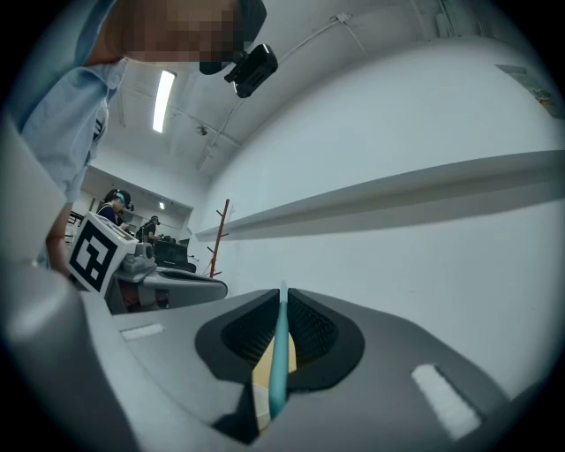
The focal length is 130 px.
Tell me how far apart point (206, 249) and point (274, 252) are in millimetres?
1693

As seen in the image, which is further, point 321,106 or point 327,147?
point 321,106

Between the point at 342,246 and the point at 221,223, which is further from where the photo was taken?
the point at 221,223

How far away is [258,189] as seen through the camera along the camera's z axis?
106.5cm

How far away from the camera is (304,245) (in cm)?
76.9

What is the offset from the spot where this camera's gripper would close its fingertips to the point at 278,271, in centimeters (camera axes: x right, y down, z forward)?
(-3.0, 25.9, 73.9)

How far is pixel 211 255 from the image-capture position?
1783 millimetres

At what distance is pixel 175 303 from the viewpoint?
97 mm

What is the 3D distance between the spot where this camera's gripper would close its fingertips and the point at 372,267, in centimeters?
55.2

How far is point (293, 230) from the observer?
0.86 metres

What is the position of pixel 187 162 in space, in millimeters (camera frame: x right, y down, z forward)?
(-2557, -1620, 2902)

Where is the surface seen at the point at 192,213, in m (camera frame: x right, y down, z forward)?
(-2.249, -0.263, 2.879)

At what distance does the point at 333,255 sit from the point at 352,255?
0.10 m

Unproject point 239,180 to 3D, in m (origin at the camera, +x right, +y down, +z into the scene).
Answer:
(-0.523, -0.512, 1.487)

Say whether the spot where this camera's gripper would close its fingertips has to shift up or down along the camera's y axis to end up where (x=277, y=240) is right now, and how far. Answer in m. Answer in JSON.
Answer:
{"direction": "down", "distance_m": 0.065}

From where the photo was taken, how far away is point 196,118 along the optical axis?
1.67 meters

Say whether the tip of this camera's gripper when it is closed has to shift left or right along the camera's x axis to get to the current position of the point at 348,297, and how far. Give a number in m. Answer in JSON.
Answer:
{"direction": "right", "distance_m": 0.291}

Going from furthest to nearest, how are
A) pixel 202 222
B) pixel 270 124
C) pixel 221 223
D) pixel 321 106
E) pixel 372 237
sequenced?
pixel 202 222, pixel 270 124, pixel 221 223, pixel 321 106, pixel 372 237

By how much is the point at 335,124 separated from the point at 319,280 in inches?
35.88

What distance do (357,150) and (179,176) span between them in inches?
149.47

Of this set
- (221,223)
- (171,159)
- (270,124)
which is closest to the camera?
(221,223)

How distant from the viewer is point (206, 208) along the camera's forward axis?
250.7 cm

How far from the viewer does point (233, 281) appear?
119.4 cm

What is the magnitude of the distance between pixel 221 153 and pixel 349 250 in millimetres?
2946

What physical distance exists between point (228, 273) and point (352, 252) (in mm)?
1240

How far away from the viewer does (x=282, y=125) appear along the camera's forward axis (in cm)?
119.6

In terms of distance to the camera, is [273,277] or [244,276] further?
[244,276]
